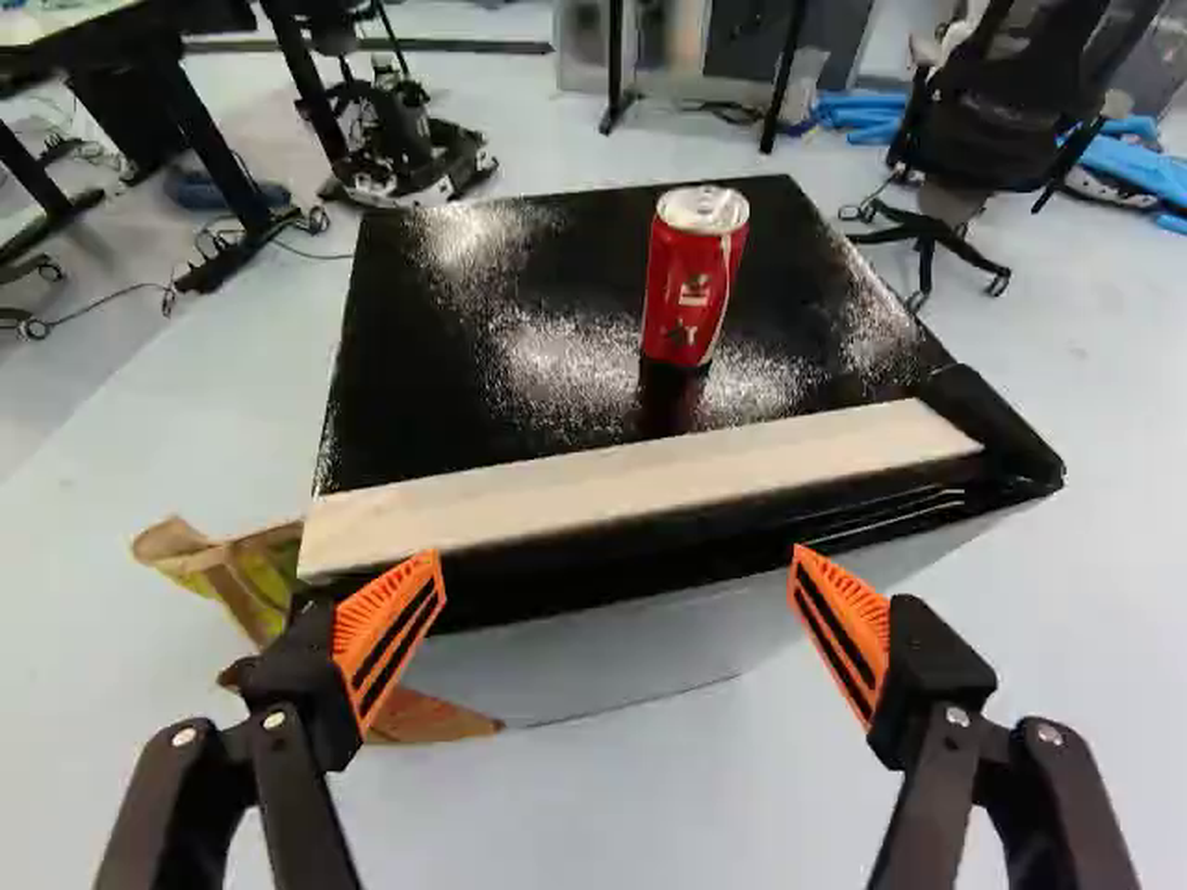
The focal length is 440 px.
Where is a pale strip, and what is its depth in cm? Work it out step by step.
Pixel: (566, 492)
Edge pixels: (302, 539), (948, 424)
Apparent span = sqrt((948 - 302)^2 + (539 - 424)^2) = 656 px
Real span: about 42.3 cm
Distance = focal length * real span / apparent span = 440 * 42.3 / 656 = 28.4 cm
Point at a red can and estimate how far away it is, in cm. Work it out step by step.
Pixel: (701, 221)
Edge pixels: (648, 263), (730, 284)
Apparent span = sqrt((730 - 648)^2 + (284 - 263)^2) = 85 px
Real span: about 5.3 cm
Distance = focal length * real span / apparent span = 440 * 5.3 / 85 = 27.4 cm
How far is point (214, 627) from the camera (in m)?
0.988
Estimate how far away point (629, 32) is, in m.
2.405
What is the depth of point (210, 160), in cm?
146.5
